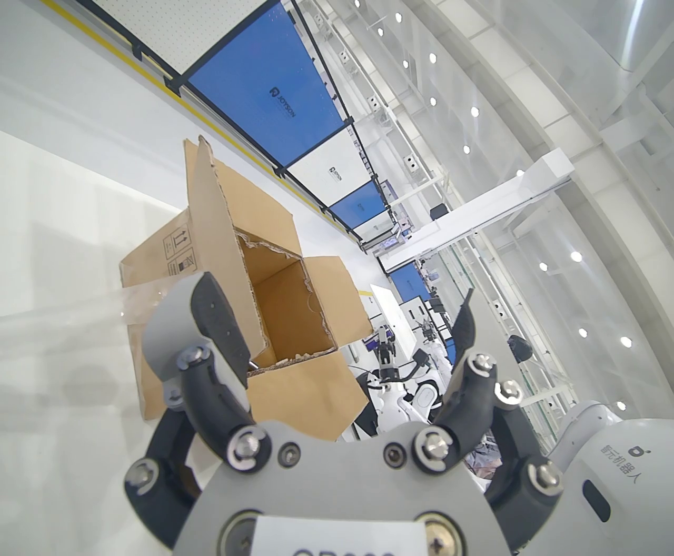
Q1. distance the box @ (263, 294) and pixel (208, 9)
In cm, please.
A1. About 223.4 cm, straight-line.

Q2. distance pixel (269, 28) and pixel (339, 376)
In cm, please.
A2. About 253.9 cm, straight-line.

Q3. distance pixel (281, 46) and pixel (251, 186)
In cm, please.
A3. About 226.6 cm, straight-line.

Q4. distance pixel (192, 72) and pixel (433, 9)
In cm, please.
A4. About 625.9 cm, straight-line.

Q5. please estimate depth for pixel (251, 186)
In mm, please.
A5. That's 490 mm.

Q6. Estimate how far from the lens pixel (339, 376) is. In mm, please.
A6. That's 472 mm.

